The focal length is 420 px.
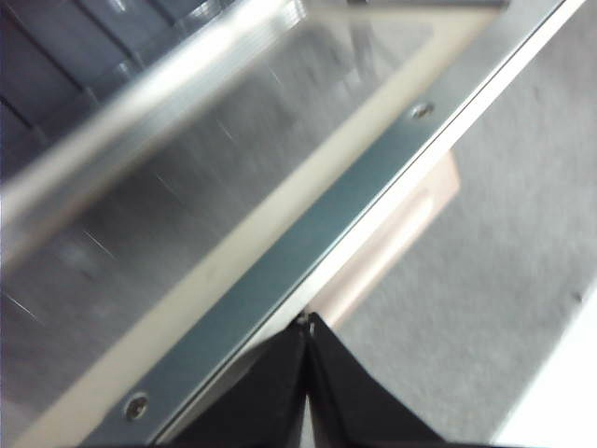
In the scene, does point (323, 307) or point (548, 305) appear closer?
point (323, 307)

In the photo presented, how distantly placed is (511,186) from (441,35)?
0.194 meters

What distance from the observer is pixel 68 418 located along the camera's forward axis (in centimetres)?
13.2

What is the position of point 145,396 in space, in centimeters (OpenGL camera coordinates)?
(-4.2, -4.5, -11.1)

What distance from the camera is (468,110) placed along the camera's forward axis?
0.415 feet

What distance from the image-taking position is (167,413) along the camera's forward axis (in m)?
0.103

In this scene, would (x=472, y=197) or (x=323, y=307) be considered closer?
(x=323, y=307)

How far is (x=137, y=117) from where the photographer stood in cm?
27.4

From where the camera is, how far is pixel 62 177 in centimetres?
25.9

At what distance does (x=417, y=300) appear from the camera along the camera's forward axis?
0.291 metres

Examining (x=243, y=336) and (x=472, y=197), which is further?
(x=472, y=197)

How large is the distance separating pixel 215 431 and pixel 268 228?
0.079m

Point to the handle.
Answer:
(392, 238)

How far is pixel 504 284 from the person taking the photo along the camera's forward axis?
304 mm

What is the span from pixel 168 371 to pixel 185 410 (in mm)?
13

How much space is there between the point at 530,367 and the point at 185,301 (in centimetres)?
25.4

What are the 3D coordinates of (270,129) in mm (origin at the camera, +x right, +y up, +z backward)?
(-25, 68, -301)

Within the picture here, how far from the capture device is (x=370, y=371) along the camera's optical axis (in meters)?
0.274
